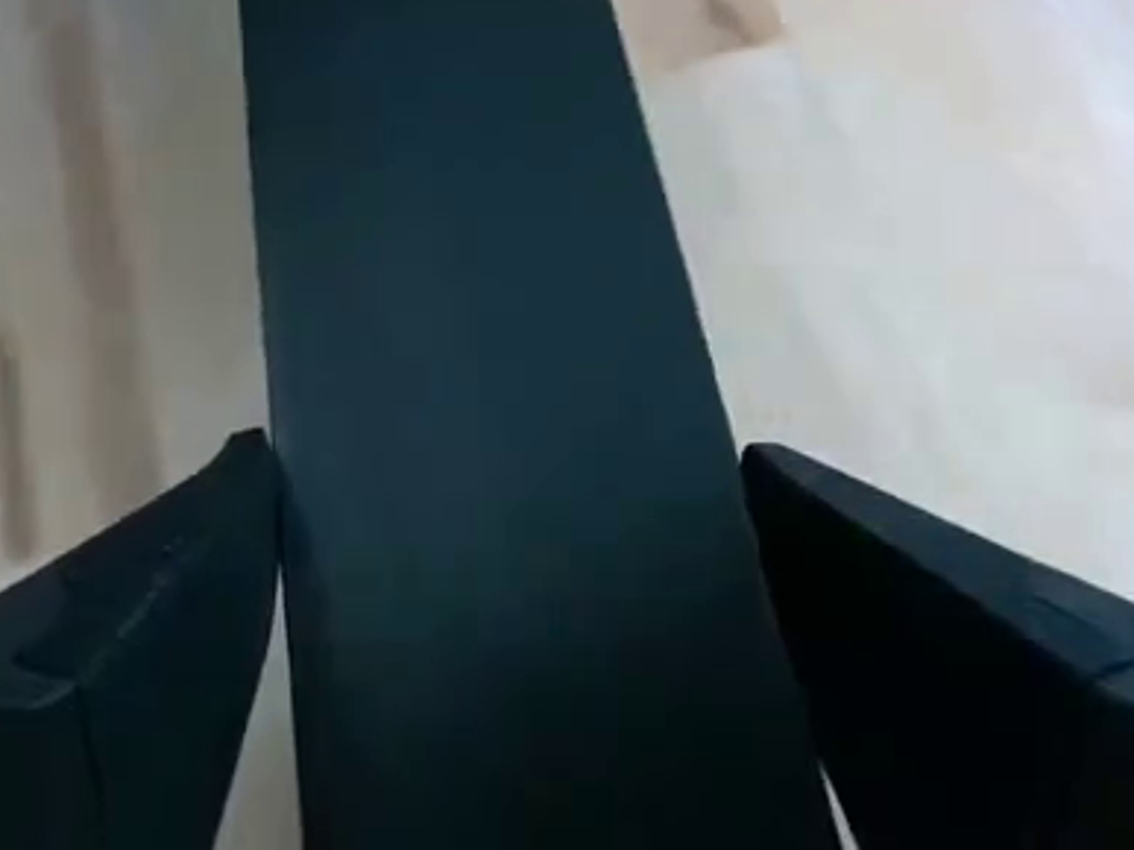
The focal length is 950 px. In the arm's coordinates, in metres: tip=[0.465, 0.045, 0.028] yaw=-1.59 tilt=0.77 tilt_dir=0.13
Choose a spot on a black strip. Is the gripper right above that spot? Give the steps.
Black strip: pixel (543, 693)
Where the gripper would land: (524, 485)
Offset right in the image ≈ 0.002 m
Offset up in the image ≈ -0.023 m
Image right, in the arm's axes = (cos(yaw), sin(yaw)) = (cos(-1.59), sin(-1.59)) = (-0.019, -1.000)
Image up, in the arm's axes = (-sin(yaw), cos(yaw)) = (1.000, -0.019)
Move = offset right × image right + offset up × image up = 0.002 × (-0.019, -1.000) + (-0.023) × (1.000, -0.019) = (-0.023, -0.002) m
Target = tip + move = (0.465, 0.045) + (-0.023, -0.002) = (0.442, 0.043) m
Length of the move = √((-0.023)² + (-0.002)²) = 0.023 m
Lined up (within 0.02 m)? 0.023 ≥ 0.02, so no
